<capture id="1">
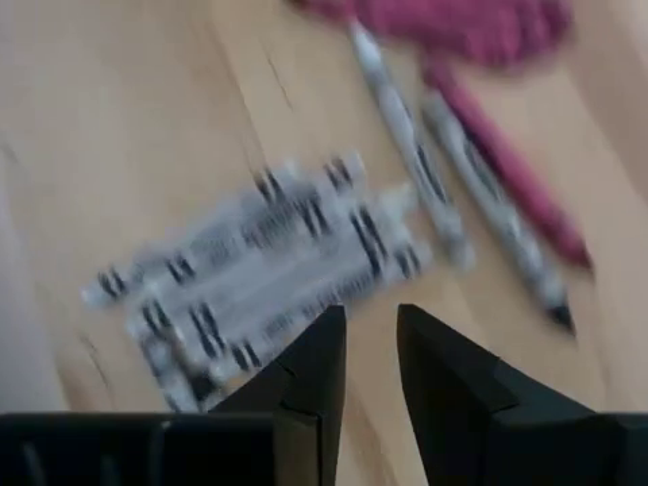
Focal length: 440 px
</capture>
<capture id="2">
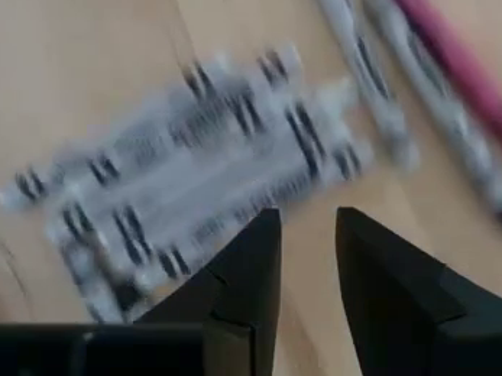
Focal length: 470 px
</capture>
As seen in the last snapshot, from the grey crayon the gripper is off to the left.
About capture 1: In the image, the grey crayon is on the right.
